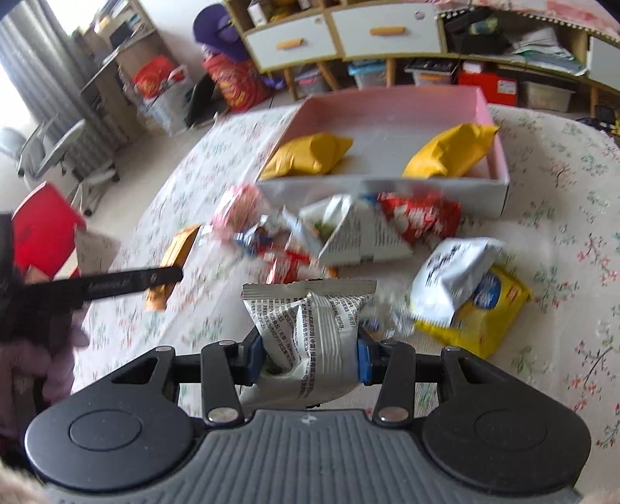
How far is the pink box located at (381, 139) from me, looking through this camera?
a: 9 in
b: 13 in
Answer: b
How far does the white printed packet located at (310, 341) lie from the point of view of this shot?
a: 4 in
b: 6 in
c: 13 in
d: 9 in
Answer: a
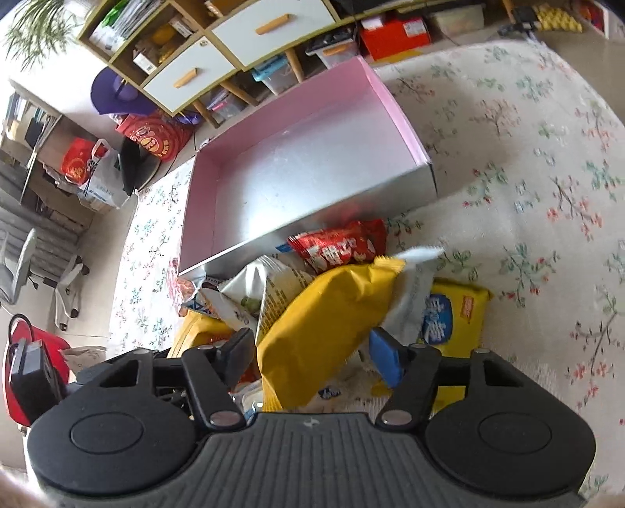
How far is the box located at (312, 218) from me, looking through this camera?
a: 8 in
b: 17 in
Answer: a
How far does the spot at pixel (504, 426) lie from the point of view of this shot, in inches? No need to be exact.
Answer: 2 in
